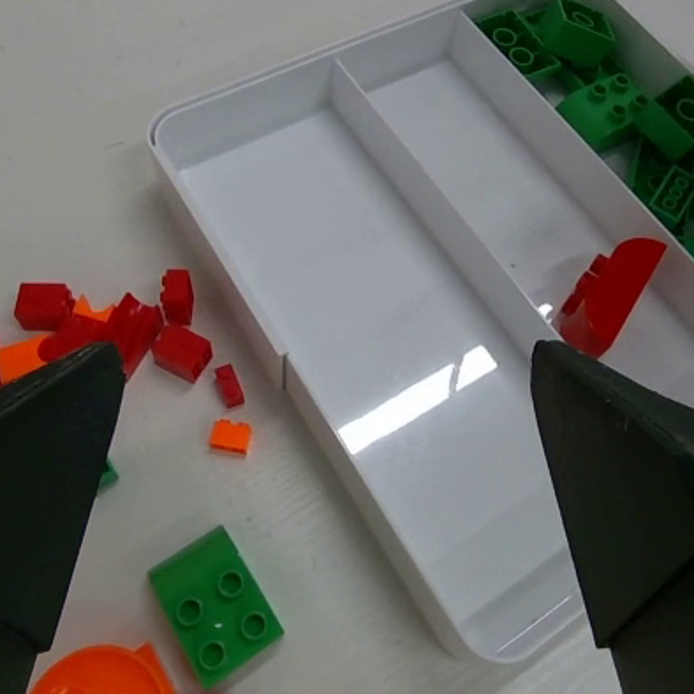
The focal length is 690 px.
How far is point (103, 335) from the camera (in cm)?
29.2
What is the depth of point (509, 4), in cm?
39.5
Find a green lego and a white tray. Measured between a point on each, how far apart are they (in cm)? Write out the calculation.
Green lego: at (224, 622), depth ≈ 23.8 cm
White tray: at (397, 210), depth ≈ 34.6 cm
Gap across the image ≈ 16.8 cm
Depth gap = 34.6 - 23.8 = 10.8 cm
Straight-line distance = sqrt(gap across the image^2 + depth gap^2) = sqrt(16.8^2 + 10.8^2) = 20.0 cm
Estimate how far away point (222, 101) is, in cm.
34.8
